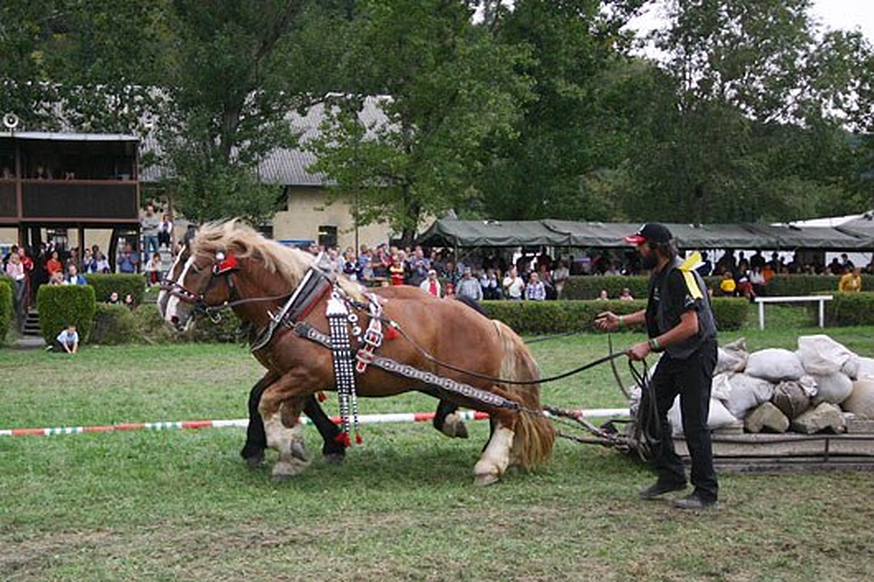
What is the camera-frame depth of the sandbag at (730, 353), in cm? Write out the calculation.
Opposite edges: (739, 338), (739, 372)
Physical span parallel to the image plane ≈ 28.7 cm
Span in pixels = 372 − 338 = 34 px
Focal length ≈ 1010 px
Depth = focal length × physical span ÷ span in pixels = 1010 × 28.7 ÷ 34 = 852.6 cm
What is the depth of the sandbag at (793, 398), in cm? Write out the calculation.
Opposite edges: (779, 382), (802, 414)
Physical span parallel to the image plane ≈ 30.5 cm
Span in pixels = √((802 − 779)² + (414 − 382)²) = 39 px
Depth = focal length × physical span ÷ span in pixels = 1010 × 30.5 ÷ 39 = 789.9 cm
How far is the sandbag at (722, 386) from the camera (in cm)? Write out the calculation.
Opposite edges: (721, 373), (721, 400)
Physical span parallel to the image plane ≈ 21.2 cm
Span in pixels = 400 − 373 = 27 px
Depth = focal length × physical span ÷ span in pixels = 1010 × 21.2 ÷ 27 = 793.0 cm
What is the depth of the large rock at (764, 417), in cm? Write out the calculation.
Opposite edges: (743, 420), (789, 420)
Physical span parallel to the image plane ≈ 36.0 cm
Span in pixels = 789 − 743 = 46 px
Depth = focal length × physical span ÷ span in pixels = 1010 × 36.0 ÷ 46 = 790.4 cm
